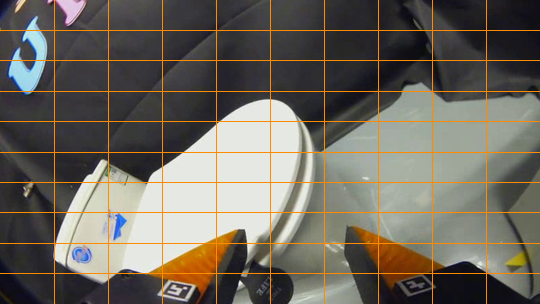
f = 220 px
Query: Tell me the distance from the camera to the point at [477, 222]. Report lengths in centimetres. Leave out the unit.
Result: 34.6
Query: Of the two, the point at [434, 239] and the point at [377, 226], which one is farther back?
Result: point at [377, 226]
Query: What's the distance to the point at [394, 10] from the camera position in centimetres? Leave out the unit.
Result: 53.7
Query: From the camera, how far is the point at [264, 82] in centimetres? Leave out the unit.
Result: 67.3
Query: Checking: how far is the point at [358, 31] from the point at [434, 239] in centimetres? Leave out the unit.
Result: 74.3
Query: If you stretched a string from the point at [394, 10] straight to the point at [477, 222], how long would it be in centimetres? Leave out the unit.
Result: 80.5
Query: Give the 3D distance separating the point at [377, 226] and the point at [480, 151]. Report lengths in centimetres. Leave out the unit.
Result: 40.2
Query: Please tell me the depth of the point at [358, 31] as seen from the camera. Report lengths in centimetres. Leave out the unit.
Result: 59.0
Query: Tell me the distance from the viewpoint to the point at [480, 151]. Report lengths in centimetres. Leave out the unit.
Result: 43.6
